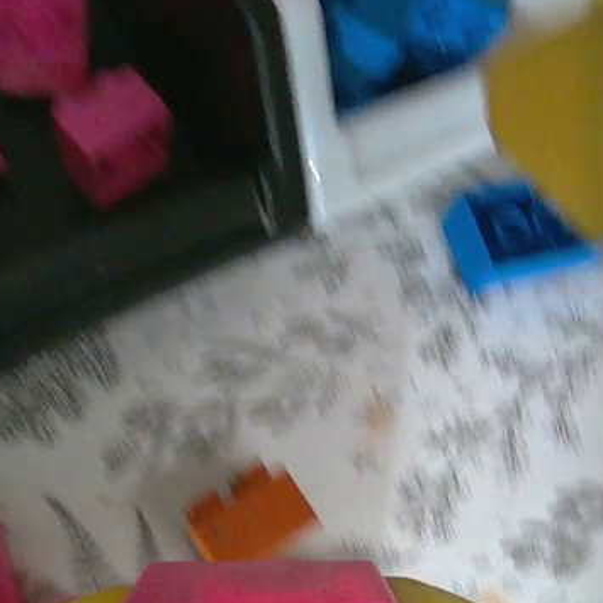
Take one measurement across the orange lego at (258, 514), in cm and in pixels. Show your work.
Real span ≈ 3.1 cm
Edge pixels: (201, 551), (299, 489)
Apparent span = sqrt((299 - 201)^2 + (551 - 489)^2) = 116 px
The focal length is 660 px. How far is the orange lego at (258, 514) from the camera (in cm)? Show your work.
Depth = focal length * real span / apparent span = 660 * 3.1 / 116 = 17.6 cm
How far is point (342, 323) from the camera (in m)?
0.24
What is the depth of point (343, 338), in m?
0.23
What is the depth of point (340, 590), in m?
0.08
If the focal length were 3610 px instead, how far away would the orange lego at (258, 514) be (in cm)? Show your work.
Depth = focal length * real span / apparent span = 3610 * 3.1 / 116 = 96.5 cm
